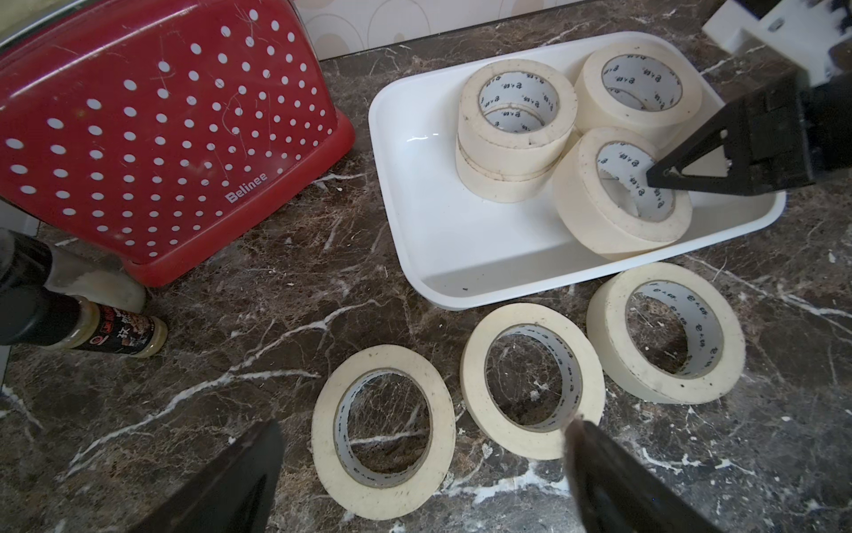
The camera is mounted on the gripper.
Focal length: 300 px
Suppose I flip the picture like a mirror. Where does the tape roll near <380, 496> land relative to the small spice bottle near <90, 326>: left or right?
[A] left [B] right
A
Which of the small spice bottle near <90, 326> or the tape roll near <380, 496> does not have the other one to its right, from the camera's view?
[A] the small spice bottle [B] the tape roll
B
